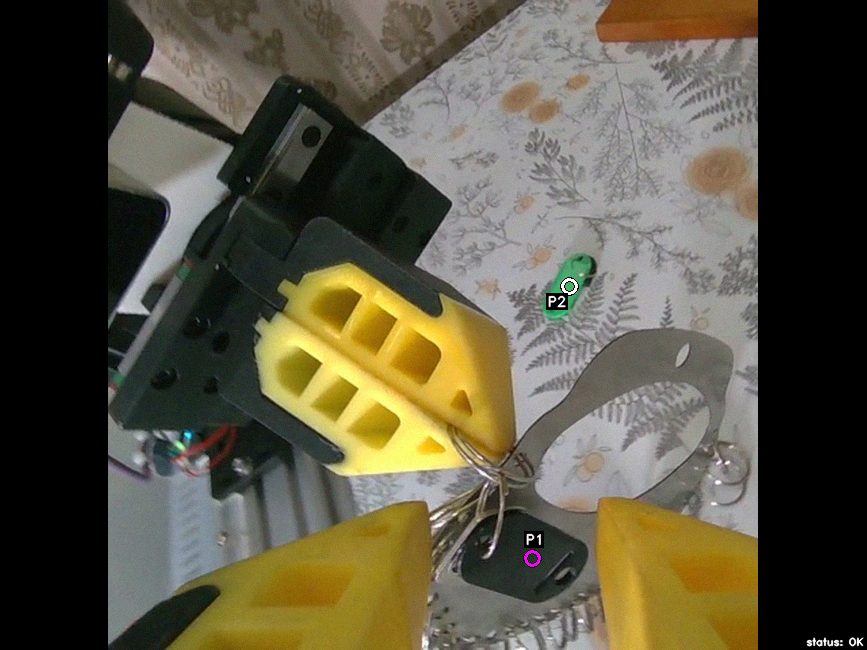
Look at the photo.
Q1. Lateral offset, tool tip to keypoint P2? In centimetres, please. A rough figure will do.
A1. Approximately 4 cm right.

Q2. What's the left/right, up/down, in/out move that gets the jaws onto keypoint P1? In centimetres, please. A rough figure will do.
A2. Keypoint P1 is 1 cm right, 5 cm down and 4 cm forward.

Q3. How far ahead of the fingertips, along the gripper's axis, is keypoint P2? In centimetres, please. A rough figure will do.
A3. Keypoint P2: 26 cm.

